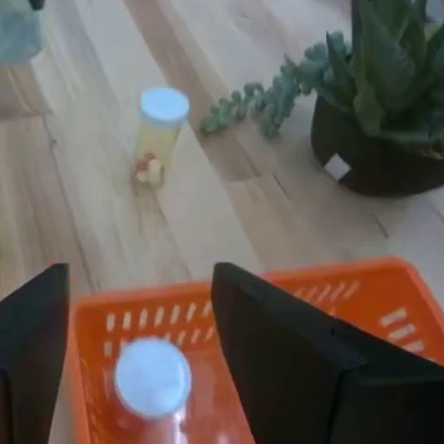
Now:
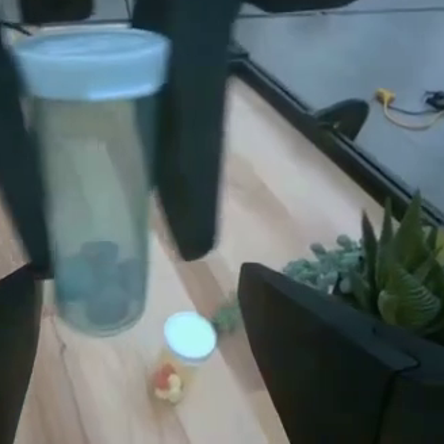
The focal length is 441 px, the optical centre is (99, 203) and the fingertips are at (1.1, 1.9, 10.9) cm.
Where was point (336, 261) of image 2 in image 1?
[323, 53]
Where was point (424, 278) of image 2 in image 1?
[401, 35]
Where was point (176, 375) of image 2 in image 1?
[156, 160]
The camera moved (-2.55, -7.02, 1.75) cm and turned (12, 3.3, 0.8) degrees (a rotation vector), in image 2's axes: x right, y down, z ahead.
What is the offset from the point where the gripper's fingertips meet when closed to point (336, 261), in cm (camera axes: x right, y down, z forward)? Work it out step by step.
Match in image 1: (323, 53)
Lens distortion: small
With the camera's turn undone = (323, 53) rotated by (-12, -3.3, -0.8) degrees = (281, 150)
Parallax in y = 150 − 261 = -111 px
Pixels from centre = 150 − 203 = -53 px
Depth = (focal length × move down − pixels from centre × move ahead) ÷ parallax = (441 × (-7.02) − (-53) × 1.75) ÷ (-111) = (-3095.82 − (-92.75)) ÷ (-111) = -3003.07 ÷ (-111) = 27.1 cm
Right of the camera = (x − centre x) × depth ÷ focal length = (336 − 99) × 27.1 ÷ 441 = 14.6 cm
Down from the camera = (y − centre y) × depth ÷ focal length = (261 − 203) × 27.1 ÷ 441 = 3.6 cm
From the fingertips = (right, down, depth) − fingertips = (14.6, 3.6, 27.1) − (1.1, 1.9, 10.9) = (13.5, 1.7, 16.2) cm
Between the fingers? no
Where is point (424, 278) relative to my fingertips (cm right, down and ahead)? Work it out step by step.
Match in image 1: (401, 35)
Lens distortion: small
With the camera's turn undone = (401, 35) rotated by (-12, -3.3, -0.8) degrees = (349, 135)
Parallax in y = 135 − 278 = -143 px
Pixels from centre = 135 − 203 = -68 px
Depth = (focal length × move down − pixels from centre × move ahead) ÷ parallax = (441 × (-7.02) − (-68) × 1.75) ÷ (-143) = (-3095.82 − (-119)) ÷ (-143) = -2976.82 ÷ (-143) = 20.8 cm
Right of the camera ≈ 15.5 cm
Down from the camera ≈ 3.6 cm
From the fingertips = (right, down, depth) − fingertips = (15.5, 3.6, 20.8) − (1.1, 1.9, 10.9) = (14.4, 1.7, 9.9) cm
Between the fingers? no
